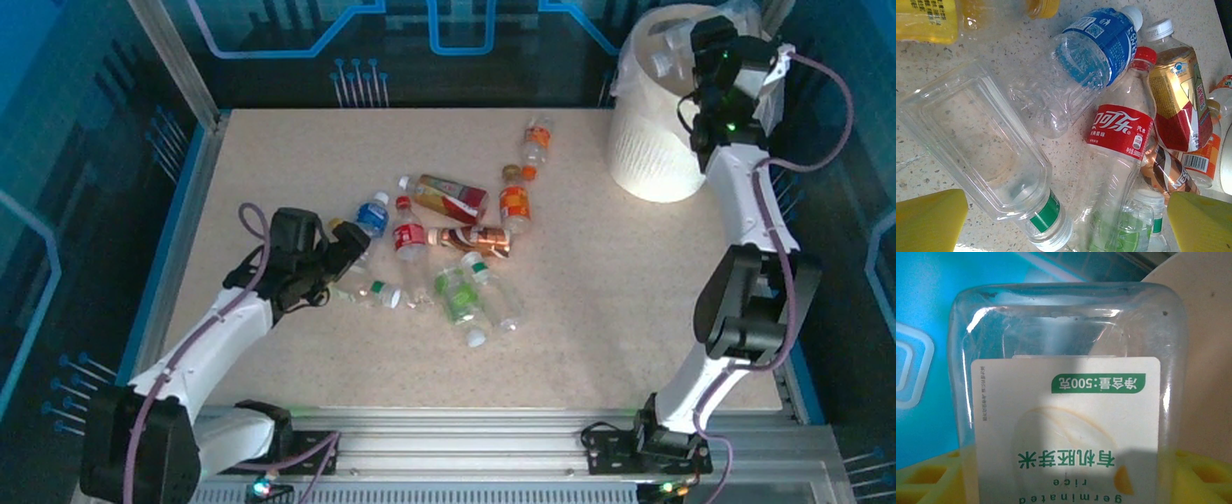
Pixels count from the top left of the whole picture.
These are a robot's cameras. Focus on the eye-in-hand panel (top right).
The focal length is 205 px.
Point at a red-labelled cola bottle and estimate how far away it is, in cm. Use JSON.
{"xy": [1121, 132], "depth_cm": 20.0}
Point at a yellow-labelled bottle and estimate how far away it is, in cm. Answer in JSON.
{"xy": [927, 21], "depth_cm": 10.3}
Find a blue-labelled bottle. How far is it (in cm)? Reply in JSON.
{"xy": [1098, 44], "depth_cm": 16.0}
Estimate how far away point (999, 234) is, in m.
0.188
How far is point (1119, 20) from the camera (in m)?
0.171
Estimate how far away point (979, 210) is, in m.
0.176
